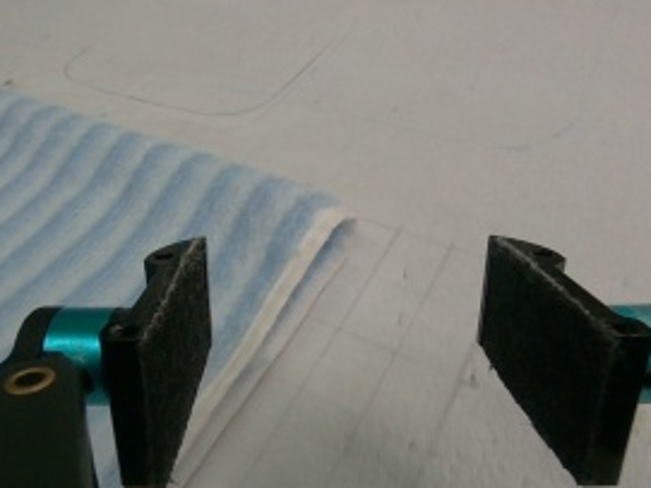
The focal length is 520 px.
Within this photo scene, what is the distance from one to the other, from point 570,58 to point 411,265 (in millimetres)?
156

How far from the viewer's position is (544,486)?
130 millimetres

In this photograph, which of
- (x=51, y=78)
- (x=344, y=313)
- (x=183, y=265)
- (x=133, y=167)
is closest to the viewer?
(x=183, y=265)

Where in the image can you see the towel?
(22, 195)

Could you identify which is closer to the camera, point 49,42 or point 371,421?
point 371,421

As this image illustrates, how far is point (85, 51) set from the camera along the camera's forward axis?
1.038ft

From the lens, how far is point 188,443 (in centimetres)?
14.2

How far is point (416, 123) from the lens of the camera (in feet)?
0.777

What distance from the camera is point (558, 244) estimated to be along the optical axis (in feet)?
0.600

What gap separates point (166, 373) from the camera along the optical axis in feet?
0.253

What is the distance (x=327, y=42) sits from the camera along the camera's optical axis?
0.297 meters

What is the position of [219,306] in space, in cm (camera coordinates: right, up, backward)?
(-3.6, -2.1, -17.4)

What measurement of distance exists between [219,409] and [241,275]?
50 mm

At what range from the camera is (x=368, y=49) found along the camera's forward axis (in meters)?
0.287

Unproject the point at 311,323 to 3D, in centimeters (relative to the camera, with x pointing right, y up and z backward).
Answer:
(-0.5, -2.6, -16.7)

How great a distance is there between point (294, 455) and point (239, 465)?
0.049 feet

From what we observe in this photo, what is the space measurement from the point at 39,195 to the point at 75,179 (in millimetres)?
17
